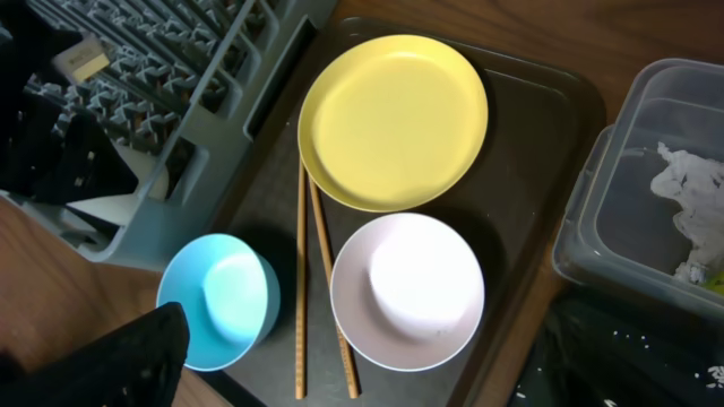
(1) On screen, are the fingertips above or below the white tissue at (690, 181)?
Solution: below
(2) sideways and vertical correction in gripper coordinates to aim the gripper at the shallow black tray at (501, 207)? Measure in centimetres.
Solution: 12 centimetres to the right, 7 centimetres down
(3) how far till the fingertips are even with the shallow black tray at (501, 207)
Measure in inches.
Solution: 9 inches
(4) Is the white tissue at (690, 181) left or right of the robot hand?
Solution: right
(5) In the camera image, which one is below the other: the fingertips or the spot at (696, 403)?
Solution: the spot at (696, 403)
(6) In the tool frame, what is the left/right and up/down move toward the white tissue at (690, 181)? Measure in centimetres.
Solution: 25 centimetres to the right, 3 centimetres down
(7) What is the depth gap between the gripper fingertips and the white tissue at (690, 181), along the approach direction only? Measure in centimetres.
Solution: 18 centimetres
